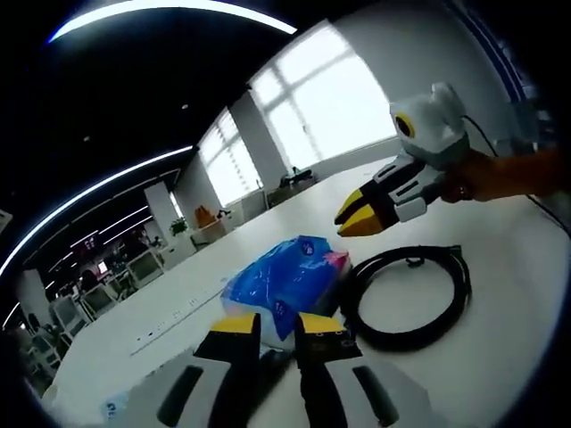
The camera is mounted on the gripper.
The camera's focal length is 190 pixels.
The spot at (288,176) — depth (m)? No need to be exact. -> 2.42m
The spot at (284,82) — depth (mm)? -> 2115mm
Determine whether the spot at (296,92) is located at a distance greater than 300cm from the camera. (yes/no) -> no
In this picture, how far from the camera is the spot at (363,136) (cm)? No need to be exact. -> 188cm
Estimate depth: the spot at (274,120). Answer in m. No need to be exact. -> 2.55m
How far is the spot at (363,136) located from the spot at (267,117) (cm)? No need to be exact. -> 152cm
